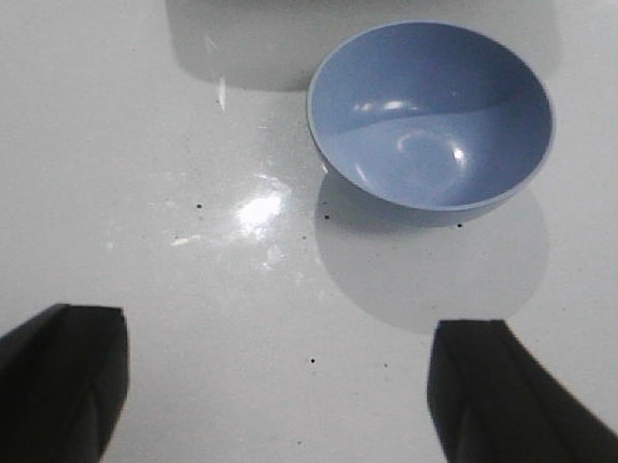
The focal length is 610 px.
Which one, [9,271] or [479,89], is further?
[479,89]

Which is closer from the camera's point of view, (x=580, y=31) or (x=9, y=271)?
(x=9, y=271)

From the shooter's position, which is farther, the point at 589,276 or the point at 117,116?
the point at 117,116

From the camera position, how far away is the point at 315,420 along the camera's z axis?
1.029 ft

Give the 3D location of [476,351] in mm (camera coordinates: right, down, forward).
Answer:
(27, 19, 101)

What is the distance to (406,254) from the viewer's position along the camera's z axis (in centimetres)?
36.0

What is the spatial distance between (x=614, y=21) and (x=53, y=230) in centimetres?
41.3

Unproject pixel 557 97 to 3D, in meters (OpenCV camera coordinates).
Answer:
(0.166, -0.090, 0.419)

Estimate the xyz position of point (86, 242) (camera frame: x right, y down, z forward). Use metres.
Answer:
(-0.132, 0.007, 0.361)

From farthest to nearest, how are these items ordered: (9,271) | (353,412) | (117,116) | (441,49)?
(117,116) > (441,49) > (9,271) > (353,412)

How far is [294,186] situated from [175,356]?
0.126m

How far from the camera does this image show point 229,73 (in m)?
0.428

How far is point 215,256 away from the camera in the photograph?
35.8 cm

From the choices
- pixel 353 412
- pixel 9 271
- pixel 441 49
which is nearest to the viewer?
pixel 353 412

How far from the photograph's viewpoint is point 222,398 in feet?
1.045

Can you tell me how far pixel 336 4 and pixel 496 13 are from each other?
0.389 ft

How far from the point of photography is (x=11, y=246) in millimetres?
359

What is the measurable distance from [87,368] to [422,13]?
1.394ft

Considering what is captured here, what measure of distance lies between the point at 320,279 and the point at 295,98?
0.446 feet

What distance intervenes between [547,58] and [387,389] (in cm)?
26.4

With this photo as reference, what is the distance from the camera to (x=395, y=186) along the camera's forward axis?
1.237 feet

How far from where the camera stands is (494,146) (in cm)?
37.4

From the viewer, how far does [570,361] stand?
1.084ft
